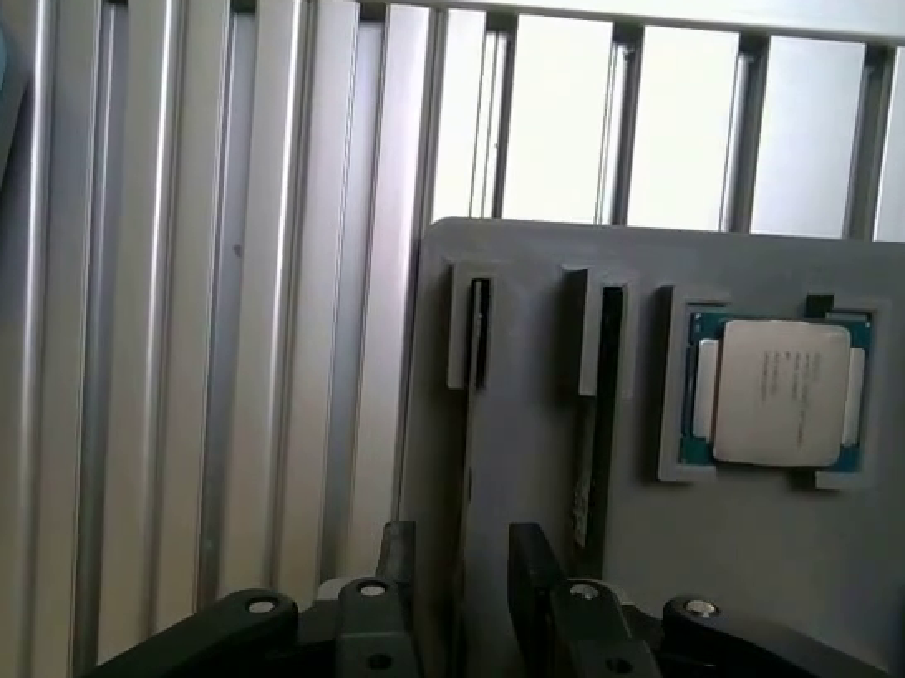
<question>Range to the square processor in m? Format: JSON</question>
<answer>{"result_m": 0.187}</answer>
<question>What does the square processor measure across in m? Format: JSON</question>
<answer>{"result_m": 0.051}</answer>
